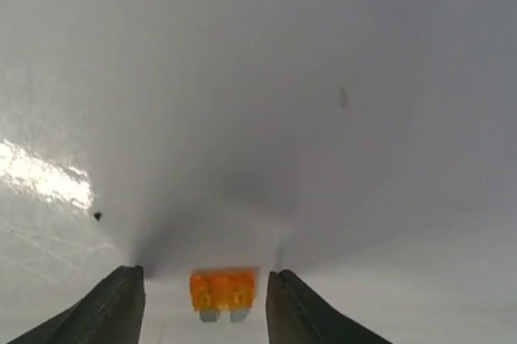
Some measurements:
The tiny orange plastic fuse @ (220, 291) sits 1.1 centimetres from the gripper's fingertips.
